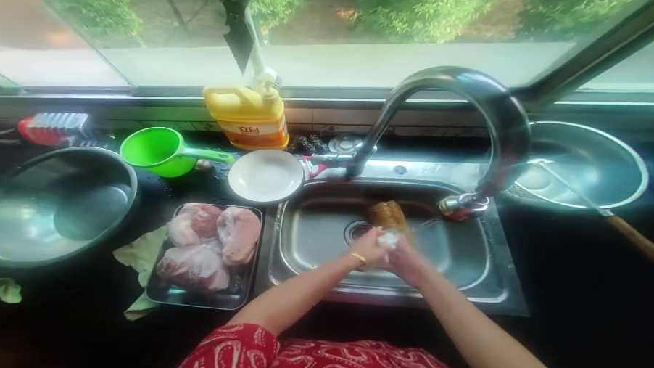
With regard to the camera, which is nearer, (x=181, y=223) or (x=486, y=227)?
(x=181, y=223)

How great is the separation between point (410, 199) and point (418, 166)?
167 millimetres

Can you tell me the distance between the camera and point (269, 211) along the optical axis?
526 mm

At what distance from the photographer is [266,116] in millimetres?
443

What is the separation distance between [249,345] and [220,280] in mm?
222

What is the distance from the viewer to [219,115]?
1.443ft

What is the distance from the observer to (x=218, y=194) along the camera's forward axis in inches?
21.24

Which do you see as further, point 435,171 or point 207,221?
point 435,171

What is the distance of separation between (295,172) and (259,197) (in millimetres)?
109

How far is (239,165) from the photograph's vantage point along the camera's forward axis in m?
0.486

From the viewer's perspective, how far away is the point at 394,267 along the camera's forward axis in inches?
19.31

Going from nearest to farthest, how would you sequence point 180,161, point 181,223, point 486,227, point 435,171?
point 181,223 < point 180,161 < point 486,227 < point 435,171

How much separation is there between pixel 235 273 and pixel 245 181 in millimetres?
258

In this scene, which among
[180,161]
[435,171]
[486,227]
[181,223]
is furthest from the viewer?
[435,171]

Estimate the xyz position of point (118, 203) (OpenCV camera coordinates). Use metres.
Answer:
(-0.555, 0.066, 0.525)

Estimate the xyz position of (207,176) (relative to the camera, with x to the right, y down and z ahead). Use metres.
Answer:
(-0.308, -0.028, 0.548)

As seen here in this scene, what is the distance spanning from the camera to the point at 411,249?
1.499 feet

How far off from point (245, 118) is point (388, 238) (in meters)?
0.447

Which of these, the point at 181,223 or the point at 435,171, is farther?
the point at 435,171

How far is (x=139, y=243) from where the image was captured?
0.449 metres

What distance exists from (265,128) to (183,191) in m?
0.308

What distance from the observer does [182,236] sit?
1.342 feet

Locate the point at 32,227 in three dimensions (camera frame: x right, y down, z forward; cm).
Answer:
(-68.0, 13.0, 42.0)
